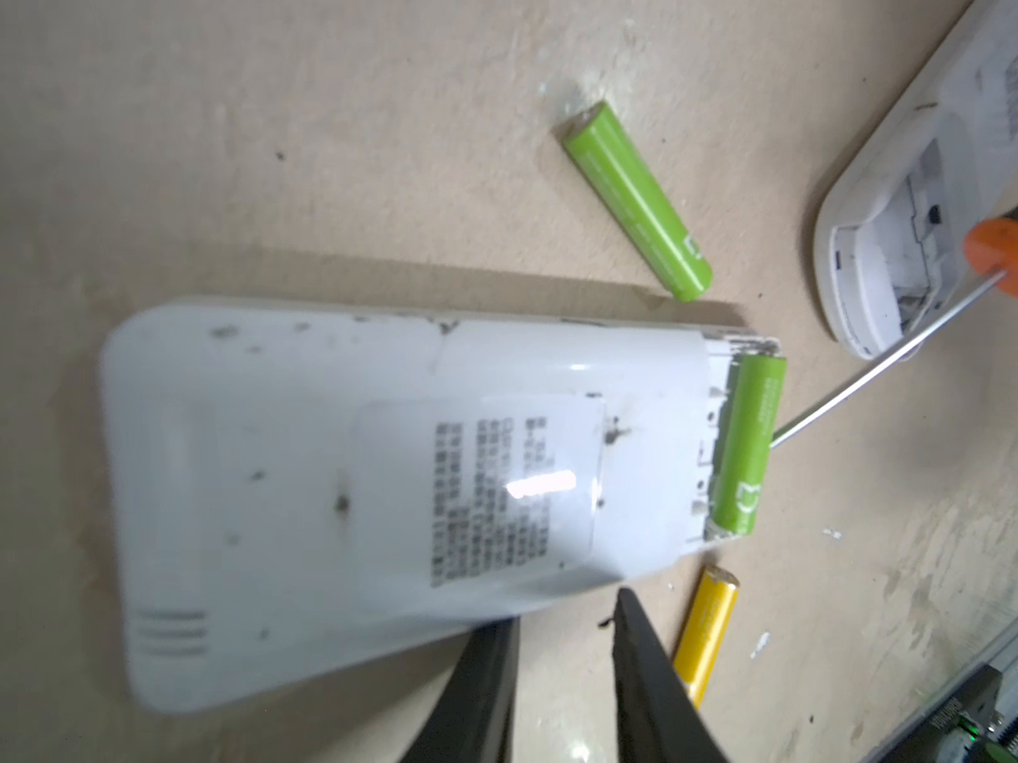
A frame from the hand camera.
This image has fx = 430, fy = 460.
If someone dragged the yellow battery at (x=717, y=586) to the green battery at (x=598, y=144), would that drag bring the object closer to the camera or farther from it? closer
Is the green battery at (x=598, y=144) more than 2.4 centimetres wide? No.
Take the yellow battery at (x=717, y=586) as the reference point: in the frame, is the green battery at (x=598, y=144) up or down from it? up
